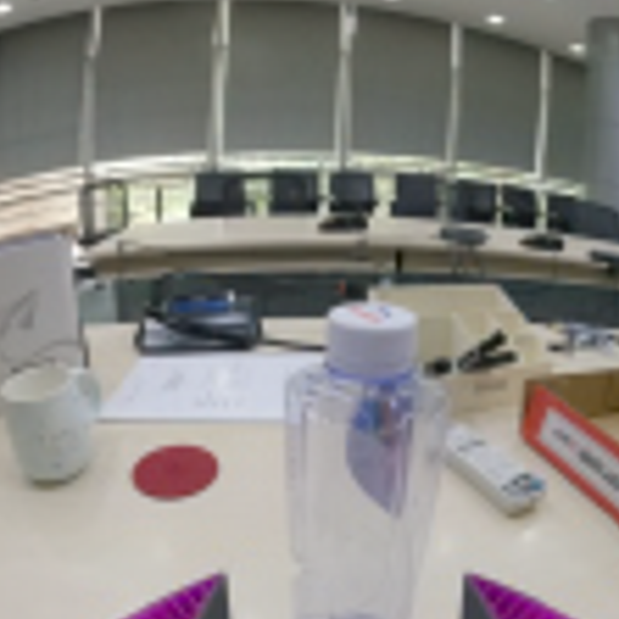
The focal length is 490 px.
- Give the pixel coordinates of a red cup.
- Not in frame
- Between pixel (x=521, y=287) and pixel (x=426, y=203), which is further from where the shot was taken?
- Pixel (x=426, y=203)
- Given pixel (x=510, y=538) and pixel (x=30, y=97), return the one farther from the camera.
- Pixel (x=30, y=97)
- Find the red round disc and give the pixel.
- (x=175, y=476)
- Locate the white cup with one point.
- (x=47, y=432)
- Work out how far the pale table located at (x=30, y=616) is from the camera's viewpoint. In inches, please. Roughly is fine. Spell it out.
- Ten inches
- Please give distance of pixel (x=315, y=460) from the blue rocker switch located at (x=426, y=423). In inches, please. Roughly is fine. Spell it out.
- Not in view
